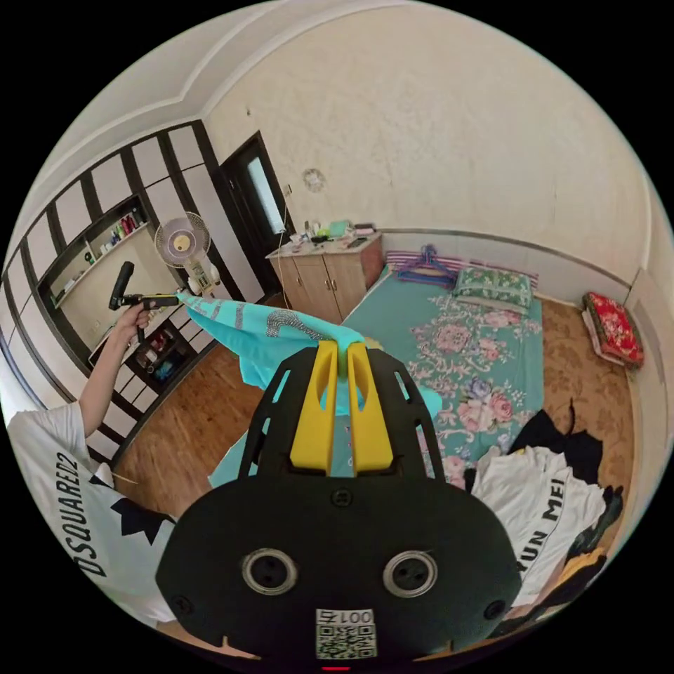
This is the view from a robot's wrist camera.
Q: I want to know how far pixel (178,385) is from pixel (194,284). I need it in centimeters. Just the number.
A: 196.4
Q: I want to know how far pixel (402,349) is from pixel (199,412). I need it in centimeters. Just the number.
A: 271.6
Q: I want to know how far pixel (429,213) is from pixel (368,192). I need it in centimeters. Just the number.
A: 66.7
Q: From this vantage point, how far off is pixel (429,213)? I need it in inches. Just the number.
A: 61.1
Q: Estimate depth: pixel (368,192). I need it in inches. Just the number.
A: 66.8
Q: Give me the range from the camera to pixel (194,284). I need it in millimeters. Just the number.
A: 2038
